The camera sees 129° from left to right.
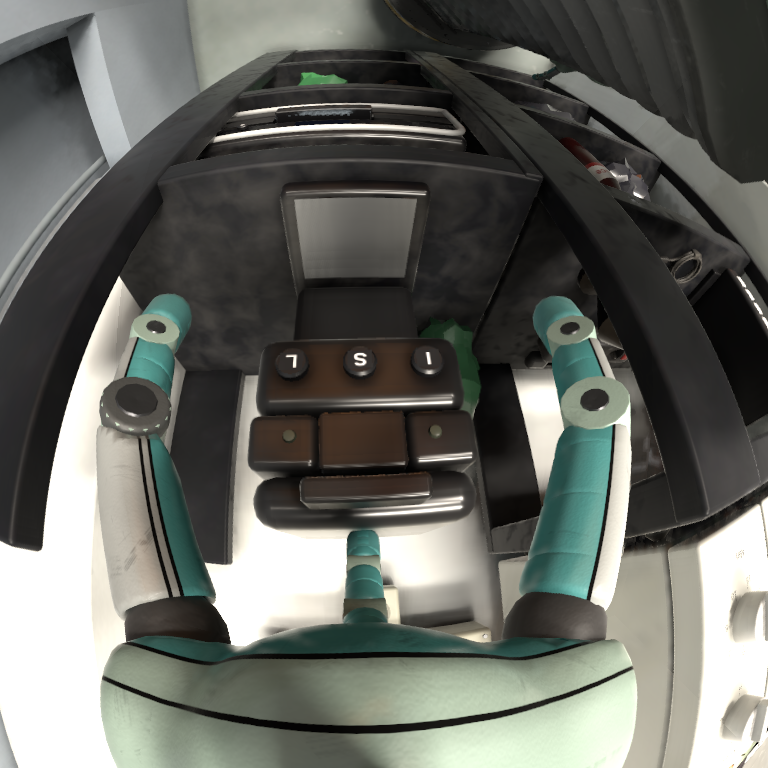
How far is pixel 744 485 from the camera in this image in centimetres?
13.2

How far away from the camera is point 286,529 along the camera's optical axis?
16.4cm

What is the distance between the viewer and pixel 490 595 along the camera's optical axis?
1.513ft

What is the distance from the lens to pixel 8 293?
399 millimetres

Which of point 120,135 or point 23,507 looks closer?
point 23,507

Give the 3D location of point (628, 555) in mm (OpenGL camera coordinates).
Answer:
(190, -133, -194)

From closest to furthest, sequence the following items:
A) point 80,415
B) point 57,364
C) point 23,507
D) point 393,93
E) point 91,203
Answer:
point 23,507 < point 57,364 < point 91,203 < point 80,415 < point 393,93

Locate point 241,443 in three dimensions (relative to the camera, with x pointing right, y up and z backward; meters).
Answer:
(-0.249, -0.104, -0.556)

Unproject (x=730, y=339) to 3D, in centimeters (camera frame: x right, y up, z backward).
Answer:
(57.0, 7.3, -35.2)

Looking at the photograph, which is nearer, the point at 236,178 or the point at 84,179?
the point at 236,178

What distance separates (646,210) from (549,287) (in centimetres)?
17.8

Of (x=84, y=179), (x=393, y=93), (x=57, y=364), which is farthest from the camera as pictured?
(x=84, y=179)

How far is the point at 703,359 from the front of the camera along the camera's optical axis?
17.9 cm

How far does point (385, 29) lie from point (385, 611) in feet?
4.639

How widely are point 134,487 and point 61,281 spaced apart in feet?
0.851

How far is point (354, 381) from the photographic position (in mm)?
198

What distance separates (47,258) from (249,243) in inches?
8.63

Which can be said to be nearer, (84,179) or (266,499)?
(266,499)

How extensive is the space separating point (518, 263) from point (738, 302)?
1.338 ft

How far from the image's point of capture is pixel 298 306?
1.165ft

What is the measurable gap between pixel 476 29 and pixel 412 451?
0.846 m

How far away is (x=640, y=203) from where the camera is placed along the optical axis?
0.300m

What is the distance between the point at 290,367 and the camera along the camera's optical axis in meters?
0.190
